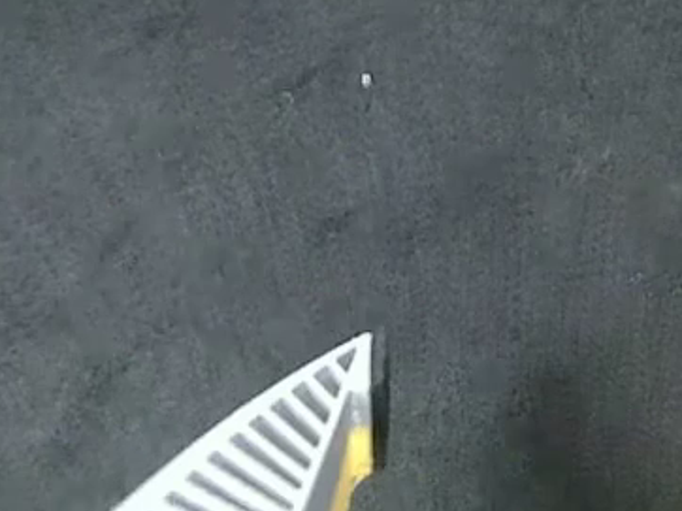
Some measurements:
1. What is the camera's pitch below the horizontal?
83°
